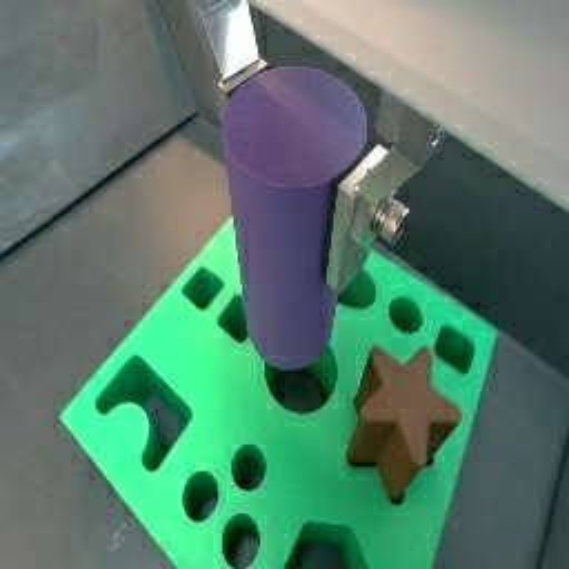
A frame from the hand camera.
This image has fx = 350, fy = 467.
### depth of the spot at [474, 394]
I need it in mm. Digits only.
242

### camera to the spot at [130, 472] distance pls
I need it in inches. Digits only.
8.5

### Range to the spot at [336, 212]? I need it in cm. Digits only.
11.3

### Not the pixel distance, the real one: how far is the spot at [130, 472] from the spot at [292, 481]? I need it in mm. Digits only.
102

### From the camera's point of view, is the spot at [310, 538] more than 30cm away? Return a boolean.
false

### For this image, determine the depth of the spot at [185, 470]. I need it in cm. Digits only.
21.7

